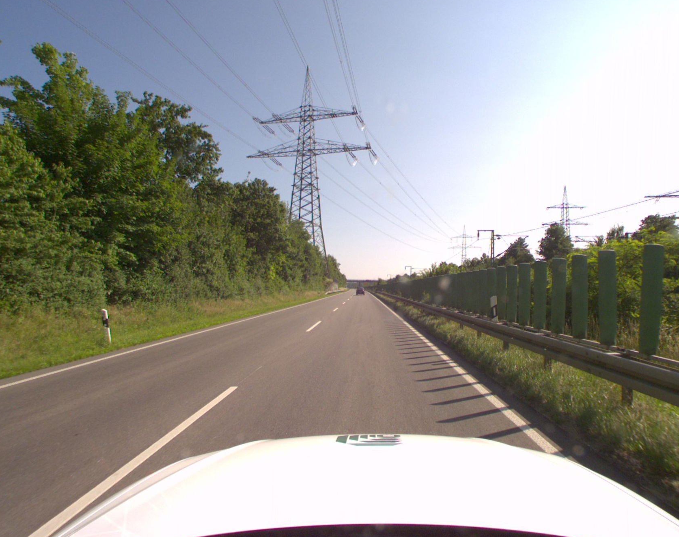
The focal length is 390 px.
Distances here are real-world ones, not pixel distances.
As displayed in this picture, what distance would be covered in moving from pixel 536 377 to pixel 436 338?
18.9 feet

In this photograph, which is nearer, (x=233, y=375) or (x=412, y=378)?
(x=412, y=378)

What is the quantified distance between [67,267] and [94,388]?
9.87 metres

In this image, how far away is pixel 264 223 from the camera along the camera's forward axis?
1425 inches

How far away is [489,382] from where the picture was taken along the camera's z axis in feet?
19.9

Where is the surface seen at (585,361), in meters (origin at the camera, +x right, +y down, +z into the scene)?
(3.07, 1.14, 4.67)

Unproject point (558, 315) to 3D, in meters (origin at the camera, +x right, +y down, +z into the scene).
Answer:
(3.54, 0.76, 6.12)

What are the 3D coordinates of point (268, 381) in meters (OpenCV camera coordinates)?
(-1.17, 1.87, 6.61)

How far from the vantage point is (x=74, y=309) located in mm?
13934

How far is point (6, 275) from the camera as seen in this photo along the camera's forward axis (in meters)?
12.9

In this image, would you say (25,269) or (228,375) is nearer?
(228,375)

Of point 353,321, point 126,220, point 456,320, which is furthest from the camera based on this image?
point 126,220

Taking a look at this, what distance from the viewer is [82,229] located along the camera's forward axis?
1767 cm

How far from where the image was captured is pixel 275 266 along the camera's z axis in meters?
48.0

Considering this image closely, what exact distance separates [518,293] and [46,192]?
53.2 feet

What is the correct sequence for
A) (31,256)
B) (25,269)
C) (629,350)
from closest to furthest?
(629,350)
(25,269)
(31,256)

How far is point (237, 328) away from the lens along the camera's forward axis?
50.9 feet

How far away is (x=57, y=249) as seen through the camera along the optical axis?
13768mm

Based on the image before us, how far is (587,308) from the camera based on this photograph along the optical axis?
5.46 meters

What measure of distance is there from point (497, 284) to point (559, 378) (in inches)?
140

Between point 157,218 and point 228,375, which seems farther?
point 157,218

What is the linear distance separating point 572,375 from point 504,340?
1965mm

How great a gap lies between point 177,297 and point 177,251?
2.56m
